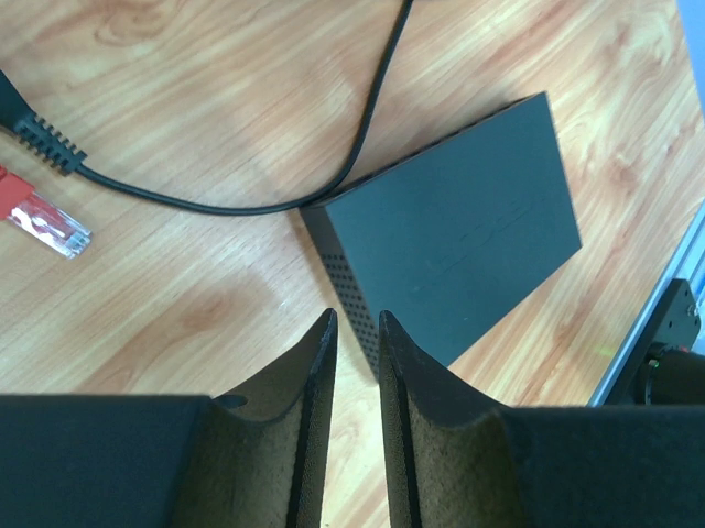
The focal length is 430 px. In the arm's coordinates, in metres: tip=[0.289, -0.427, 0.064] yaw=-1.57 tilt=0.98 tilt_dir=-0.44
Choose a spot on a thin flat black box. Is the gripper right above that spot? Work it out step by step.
Thin flat black box: pixel (452, 231)
Going straight down, the gripper lands at: (296, 311)
Gap right in the picture ≈ 0.068 m
Gap up in the picture ≈ 0.038 m
Picture right, in the arm's axes = (cos(yaw), sin(yaw)) = (cos(-1.57), sin(-1.57)) = (0.001, -1.000)
Picture up, in the arm's axes = (-sin(yaw), cos(yaw)) = (1.000, 0.001)
Move = gap right * picture right + gap up * picture up = 0.068 * (0.001, -1.000) + 0.038 * (1.000, 0.001) = (0.038, -0.068) m
Goal = tip + move = (0.289, -0.427) + (0.038, -0.068) = (0.327, -0.495) m
Distance to move = sqrt(0.038^2 + (-0.068)^2) = 0.078 m
Lined up (within 0.02 m)? 0.078 >= 0.02, so no
